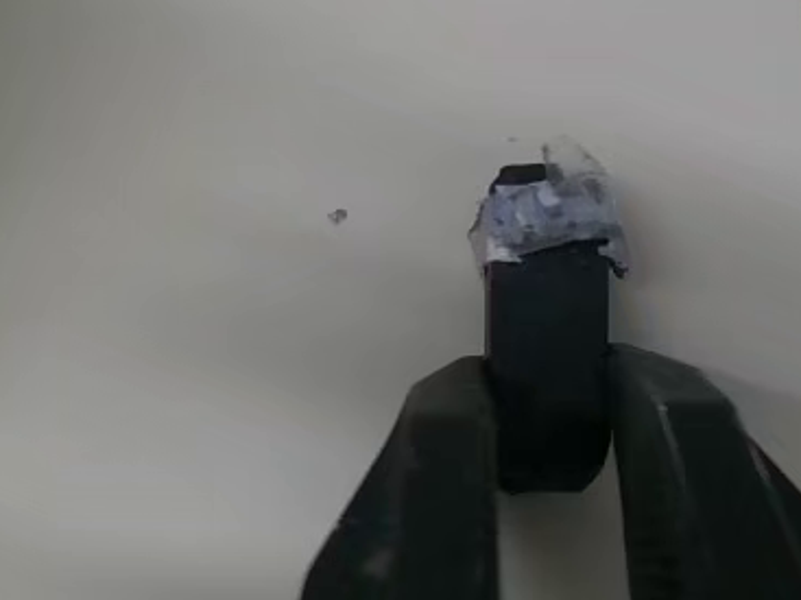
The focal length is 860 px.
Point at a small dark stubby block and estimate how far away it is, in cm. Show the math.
Location: (546, 300)
Endpoints: (547, 249), (547, 489)
Apparent span = 489 - 249 = 240 px
Physical span ≈ 2.6 cm
Distance = focal length · physical span / apparent span = 860 · 2.6 / 240 = 9.3 cm
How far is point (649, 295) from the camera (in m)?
0.11
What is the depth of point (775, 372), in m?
0.11
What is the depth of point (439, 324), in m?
0.11
